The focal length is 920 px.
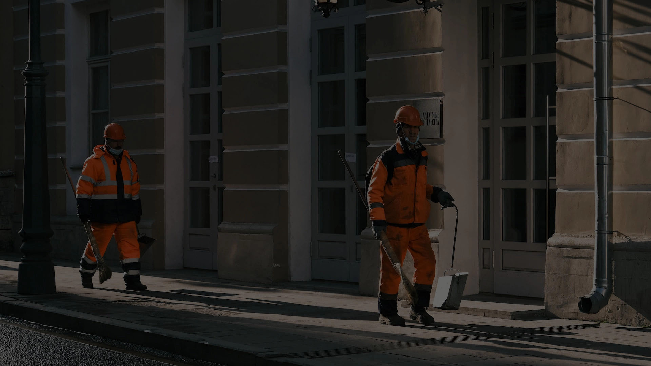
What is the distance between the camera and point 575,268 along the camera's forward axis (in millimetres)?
8453

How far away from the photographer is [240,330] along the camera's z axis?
7738 millimetres

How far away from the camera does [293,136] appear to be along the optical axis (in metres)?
11.7

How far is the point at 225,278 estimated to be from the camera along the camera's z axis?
12242 mm

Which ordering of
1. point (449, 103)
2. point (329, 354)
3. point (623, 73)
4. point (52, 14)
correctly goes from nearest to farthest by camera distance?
point (329, 354) → point (623, 73) → point (449, 103) → point (52, 14)

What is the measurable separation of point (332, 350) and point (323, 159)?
5377mm

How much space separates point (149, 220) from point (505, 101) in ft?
19.9

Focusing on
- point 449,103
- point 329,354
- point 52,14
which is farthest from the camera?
point 52,14

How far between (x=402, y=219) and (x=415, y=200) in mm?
203

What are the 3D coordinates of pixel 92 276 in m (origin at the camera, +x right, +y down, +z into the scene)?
(-2.82, 1.13, 11.09)

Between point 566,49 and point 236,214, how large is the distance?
5.27 meters

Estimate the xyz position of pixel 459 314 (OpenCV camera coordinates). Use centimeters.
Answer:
(130, 127, 887)

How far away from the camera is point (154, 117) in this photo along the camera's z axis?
13562 millimetres

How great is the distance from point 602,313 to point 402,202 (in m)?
2.08

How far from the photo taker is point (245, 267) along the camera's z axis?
11.9m

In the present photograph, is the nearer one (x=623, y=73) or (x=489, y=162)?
(x=623, y=73)

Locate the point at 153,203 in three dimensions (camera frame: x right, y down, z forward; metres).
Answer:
(-2.54, 0.31, 13.54)

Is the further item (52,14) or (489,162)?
(52,14)

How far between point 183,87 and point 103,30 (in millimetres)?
2591

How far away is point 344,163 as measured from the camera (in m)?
9.10

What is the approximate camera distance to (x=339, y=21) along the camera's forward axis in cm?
1152

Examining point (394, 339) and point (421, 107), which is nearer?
point (394, 339)

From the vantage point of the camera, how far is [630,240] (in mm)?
8078
